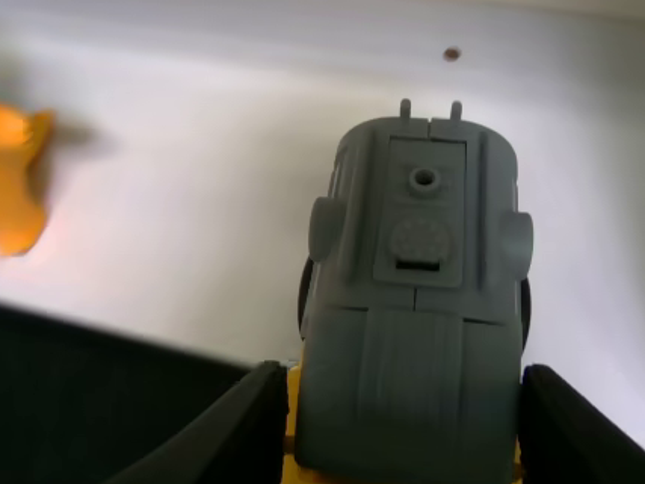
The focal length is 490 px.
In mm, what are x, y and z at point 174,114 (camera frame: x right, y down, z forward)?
(-68, -60, 238)

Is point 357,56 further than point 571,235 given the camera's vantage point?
Yes

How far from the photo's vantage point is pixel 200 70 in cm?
24.7

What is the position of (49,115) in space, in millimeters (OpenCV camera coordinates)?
(-130, -60, 249)

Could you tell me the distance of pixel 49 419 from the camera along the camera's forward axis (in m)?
0.19

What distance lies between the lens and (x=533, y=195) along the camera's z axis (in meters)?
0.19

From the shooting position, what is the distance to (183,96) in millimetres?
242

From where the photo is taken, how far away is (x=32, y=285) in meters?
0.21

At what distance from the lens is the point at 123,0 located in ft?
0.91

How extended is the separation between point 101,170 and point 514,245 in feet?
0.65

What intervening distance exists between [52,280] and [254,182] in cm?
9.1

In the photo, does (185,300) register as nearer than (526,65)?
Yes

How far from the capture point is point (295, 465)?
0.298 ft

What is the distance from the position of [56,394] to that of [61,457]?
0.076 ft

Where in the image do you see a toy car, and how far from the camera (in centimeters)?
(416, 298), 8.7 centimeters

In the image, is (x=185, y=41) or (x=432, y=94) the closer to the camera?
(x=432, y=94)

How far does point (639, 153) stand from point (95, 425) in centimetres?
23.6

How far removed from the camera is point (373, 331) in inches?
3.37
